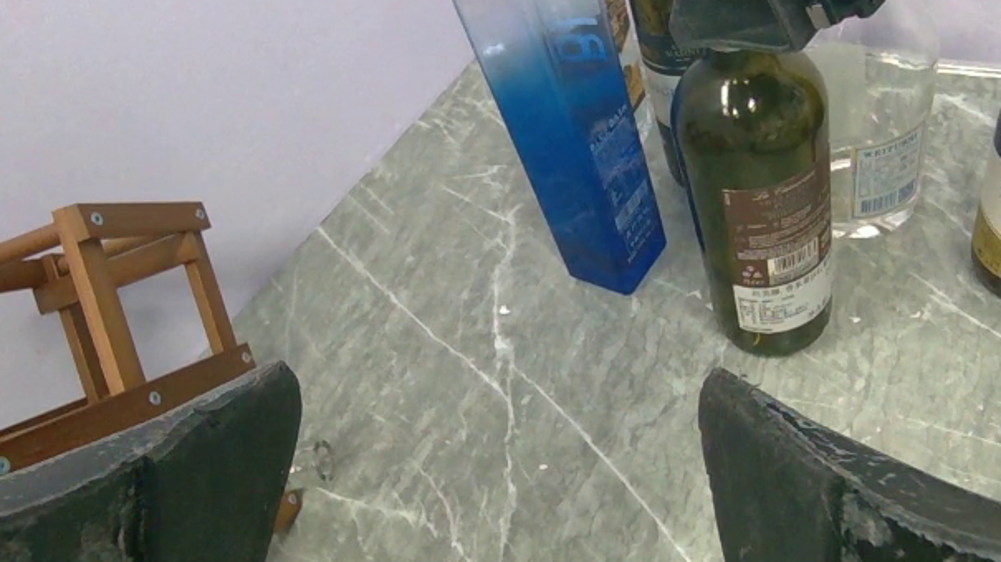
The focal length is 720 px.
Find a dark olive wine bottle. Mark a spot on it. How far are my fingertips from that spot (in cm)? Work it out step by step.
Where the fingertips would meet: pixel (496, 381), depth ≈ 14.9 cm
Dark olive wine bottle: pixel (748, 98), depth ≈ 32.5 cm
Ahead = object depth - fingertip depth = 32.5 - 14.9 = 17.6 cm
Right of the fingertips ≈ 10.8 cm
Down from the fingertips ≈ -10.8 cm
Distance = sqrt(ahead^2 + right^2 + down^2) = sqrt(17.6^2 + 10.8^2 + (-10.8)^2) = 23.3 cm
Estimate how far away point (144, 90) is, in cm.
56.1
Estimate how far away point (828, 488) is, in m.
0.090
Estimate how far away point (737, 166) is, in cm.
34.1
